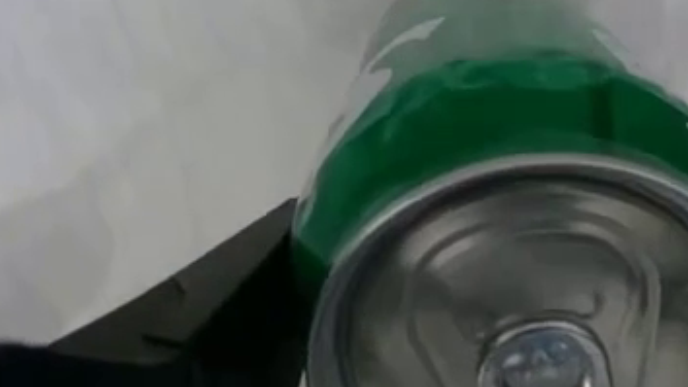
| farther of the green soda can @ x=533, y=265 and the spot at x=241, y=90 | the spot at x=241, y=90 |
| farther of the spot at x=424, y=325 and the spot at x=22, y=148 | the spot at x=22, y=148 |
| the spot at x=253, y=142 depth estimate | 20.0 cm |
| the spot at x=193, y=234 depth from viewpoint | 21.8 cm |
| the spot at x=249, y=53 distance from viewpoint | 18.6 cm |
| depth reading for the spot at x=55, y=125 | 20.8 cm |
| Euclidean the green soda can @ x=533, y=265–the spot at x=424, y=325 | 1.6 cm |
